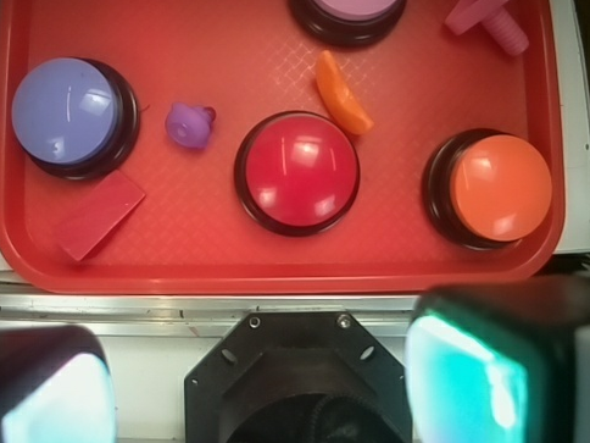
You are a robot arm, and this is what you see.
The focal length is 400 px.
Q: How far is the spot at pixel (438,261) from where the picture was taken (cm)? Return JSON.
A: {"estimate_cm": 29.7}
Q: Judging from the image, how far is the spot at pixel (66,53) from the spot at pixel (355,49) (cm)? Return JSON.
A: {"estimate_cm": 21.2}
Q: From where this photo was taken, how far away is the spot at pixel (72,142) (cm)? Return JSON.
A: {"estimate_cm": 24.2}
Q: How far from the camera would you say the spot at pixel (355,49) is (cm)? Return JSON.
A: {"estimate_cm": 29.1}
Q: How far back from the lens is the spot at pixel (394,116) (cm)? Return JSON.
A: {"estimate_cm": 29.4}
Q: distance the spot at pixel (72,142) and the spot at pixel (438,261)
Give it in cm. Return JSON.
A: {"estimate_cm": 26.3}
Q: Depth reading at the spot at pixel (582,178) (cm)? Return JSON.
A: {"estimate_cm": 30.7}
